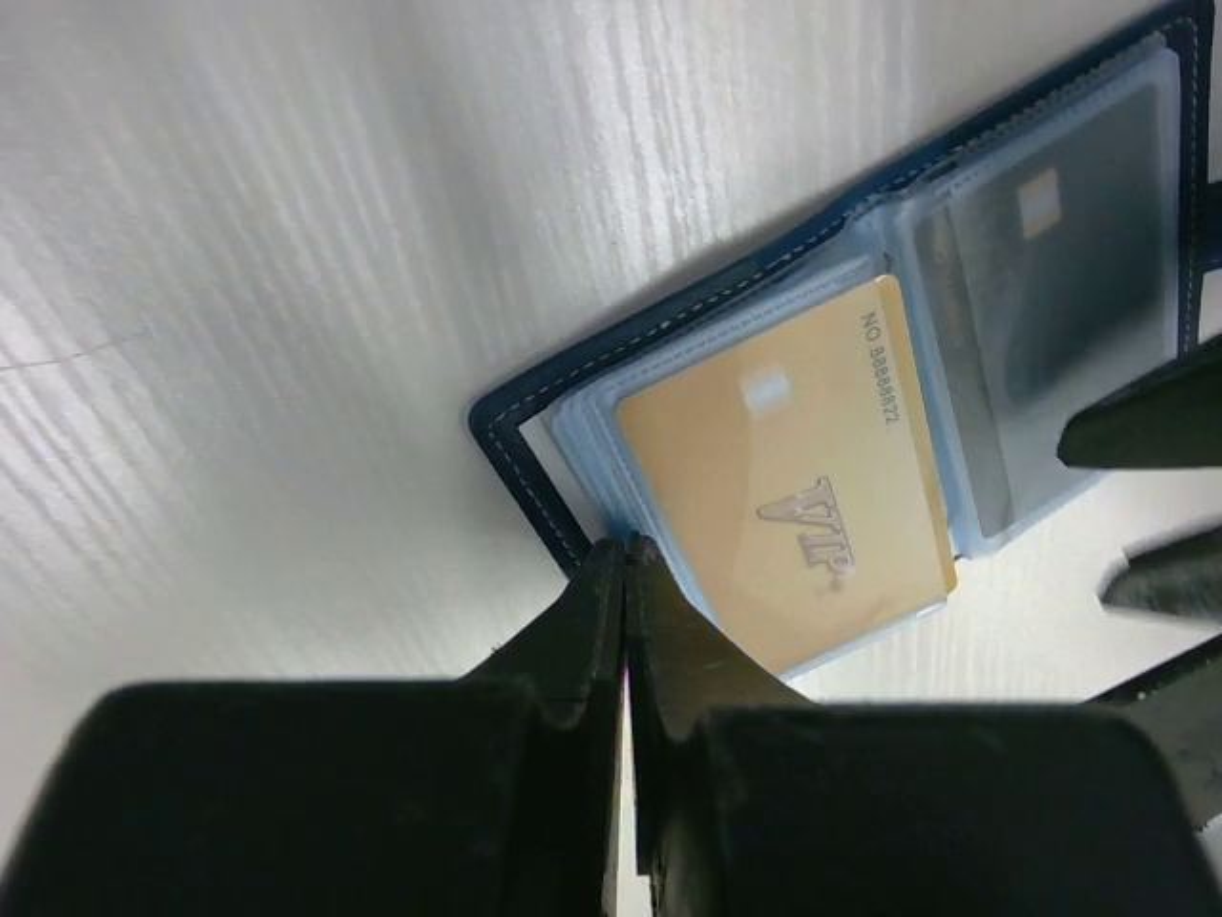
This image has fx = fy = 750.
Seen from the wrist camera, is moving the gold card toward the card holder at (990,220) a move to the right or to the left?
Answer:
Right.
quick one: in the image, would the card holder at (990,220) go down or up to get to the gold card?
Answer:
Down.
Does the gold card come in wider than 9.3 cm?
Answer:
No.
